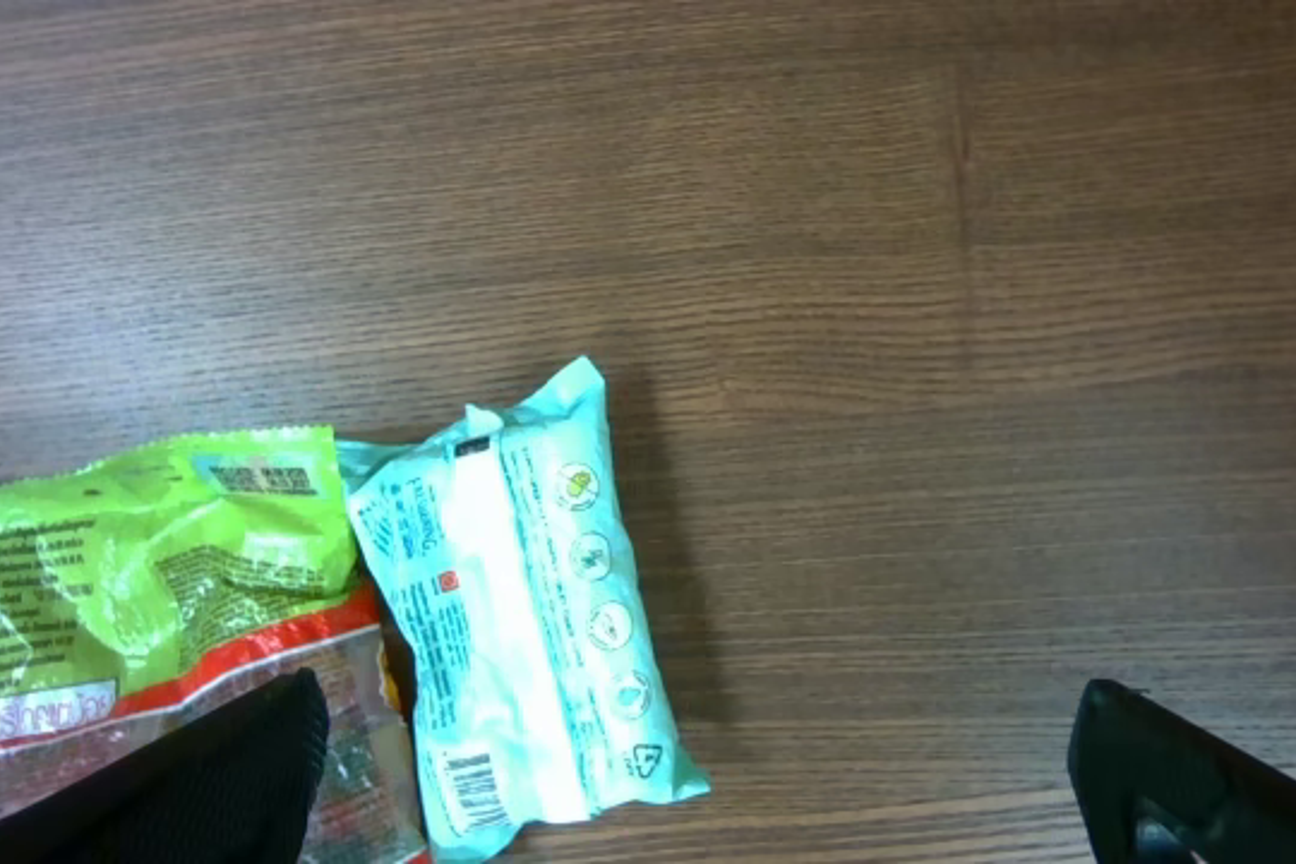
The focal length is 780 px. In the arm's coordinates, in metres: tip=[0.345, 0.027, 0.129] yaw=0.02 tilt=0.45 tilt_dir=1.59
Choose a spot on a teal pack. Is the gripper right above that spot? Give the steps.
Teal pack: pixel (483, 507)
Spot straight below the gripper: (700, 557)
Error right in the picture ≈ -0.058 m
Error up in the picture ≈ 0.016 m
Picture right, in the arm's axes = (cos(yaw), sin(yaw)) = (cos(0.02), sin(0.02)) = (1.000, 0.020)
Picture up, in the arm's axes = (-sin(yaw), cos(yaw)) = (-0.020, 1.000)
Move = error right × picture right + error up × picture up = -0.058 × (1.000, 0.020) + 0.016 × (-0.020, 1.000) = (-0.058, 0.015) m
Target = tip + move = (0.345, 0.027) + (-0.058, 0.015) = (0.287, 0.042) m
Distance to move = √((-0.058)² + 0.015²) = 0.060 m
Lined up (within 0.02 m)? 0.060 ≥ 0.02, so no
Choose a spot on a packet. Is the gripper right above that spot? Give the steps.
Packet: pixel (147, 584)
Spot straight below the gripper: (700, 557)
Error right in the picture ≈ -0.161 m
Error up in the picture ≈ -0.009 m
Picture right, in the arm's axes = (cos(yaw), sin(yaw)) = (cos(0.02), sin(0.02)) = (1.000, 0.020)
Picture up, in the arm's axes = (-sin(yaw), cos(yaw)) = (-0.020, 1.000)
Move = error right × picture right + error up × picture up = -0.161 × (1.000, 0.020) + (-0.009) × (-0.020, 1.000) = (-0.161, -0.012) m
Target = tip + move = (0.345, 0.027) + (-0.161, -0.012) = (0.184, 0.015) m
Distance to move = √((-0.161)² + (-0.012)²) = 0.161 m
Lined up (within 0.02 m)? 0.161 ≥ 0.02, so no
